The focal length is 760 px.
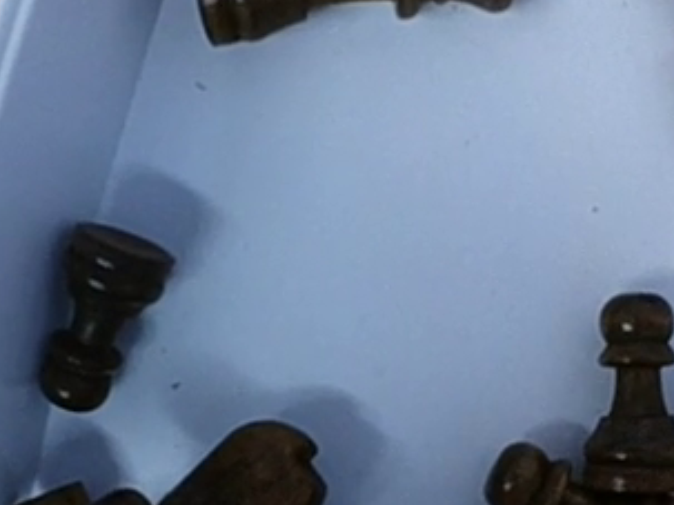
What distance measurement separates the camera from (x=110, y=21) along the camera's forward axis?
4.01 inches

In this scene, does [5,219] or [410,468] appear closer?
[5,219]

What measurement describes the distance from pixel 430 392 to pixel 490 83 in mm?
47

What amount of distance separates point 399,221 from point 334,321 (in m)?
0.018

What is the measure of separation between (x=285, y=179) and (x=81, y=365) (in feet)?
0.135

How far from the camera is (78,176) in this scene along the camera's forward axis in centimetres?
10.6

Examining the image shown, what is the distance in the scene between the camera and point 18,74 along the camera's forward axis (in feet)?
0.273

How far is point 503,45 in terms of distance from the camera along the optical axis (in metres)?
0.112

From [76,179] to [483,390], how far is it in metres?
0.067

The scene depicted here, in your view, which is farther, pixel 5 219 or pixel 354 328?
pixel 354 328

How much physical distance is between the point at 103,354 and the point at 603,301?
2.96 inches

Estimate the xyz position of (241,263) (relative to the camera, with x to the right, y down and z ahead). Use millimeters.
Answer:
(-14, 2, 113)

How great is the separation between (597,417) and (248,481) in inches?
2.07

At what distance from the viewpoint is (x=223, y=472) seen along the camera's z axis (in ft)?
0.336

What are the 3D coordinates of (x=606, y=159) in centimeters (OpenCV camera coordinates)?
(4.1, -1.4, 11.0)

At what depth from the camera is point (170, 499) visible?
0.334ft

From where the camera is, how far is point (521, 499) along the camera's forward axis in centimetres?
10.0

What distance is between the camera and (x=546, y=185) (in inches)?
4.34

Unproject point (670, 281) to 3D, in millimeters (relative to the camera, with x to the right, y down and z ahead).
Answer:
(51, 4, 108)

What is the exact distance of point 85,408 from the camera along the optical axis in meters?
0.108
